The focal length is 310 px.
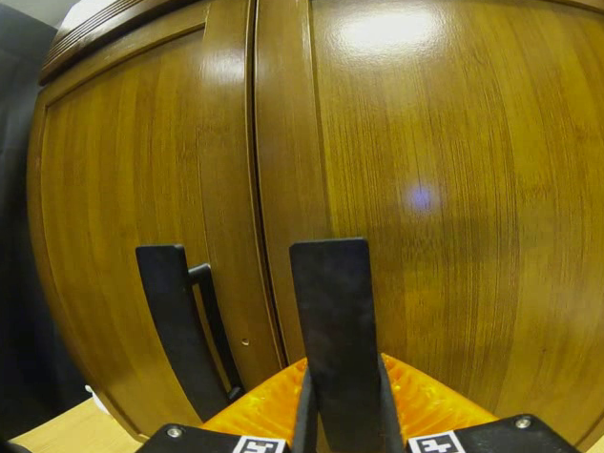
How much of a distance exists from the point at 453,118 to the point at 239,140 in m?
0.11

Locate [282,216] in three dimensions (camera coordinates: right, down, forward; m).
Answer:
(-0.010, -0.006, 0.154)

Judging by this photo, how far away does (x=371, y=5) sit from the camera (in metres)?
0.13

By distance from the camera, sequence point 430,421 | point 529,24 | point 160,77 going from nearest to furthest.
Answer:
1. point 430,421
2. point 529,24
3. point 160,77

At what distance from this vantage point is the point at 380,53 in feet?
0.44

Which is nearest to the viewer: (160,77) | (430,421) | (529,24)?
(430,421)

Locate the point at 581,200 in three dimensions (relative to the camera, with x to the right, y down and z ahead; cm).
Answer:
(15.0, -1.4, 11.3)

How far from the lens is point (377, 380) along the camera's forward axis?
0.377 ft

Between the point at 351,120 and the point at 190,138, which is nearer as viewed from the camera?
the point at 351,120

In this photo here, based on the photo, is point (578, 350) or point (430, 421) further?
point (578, 350)

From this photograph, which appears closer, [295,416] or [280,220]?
[295,416]

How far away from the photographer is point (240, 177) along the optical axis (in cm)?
15.6

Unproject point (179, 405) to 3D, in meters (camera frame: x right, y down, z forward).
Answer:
(-0.114, 0.178, 0.210)

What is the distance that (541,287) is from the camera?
12.6 centimetres

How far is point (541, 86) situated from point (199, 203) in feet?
0.69

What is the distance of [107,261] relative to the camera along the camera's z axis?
20.1 cm

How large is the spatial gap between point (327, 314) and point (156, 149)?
153mm

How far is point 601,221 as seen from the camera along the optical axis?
0.361 ft

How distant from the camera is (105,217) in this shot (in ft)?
0.64

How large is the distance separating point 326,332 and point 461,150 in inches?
4.53

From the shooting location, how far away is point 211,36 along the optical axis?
15.3cm

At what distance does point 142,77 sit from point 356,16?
6.01 inches

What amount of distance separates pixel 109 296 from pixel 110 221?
0.228ft
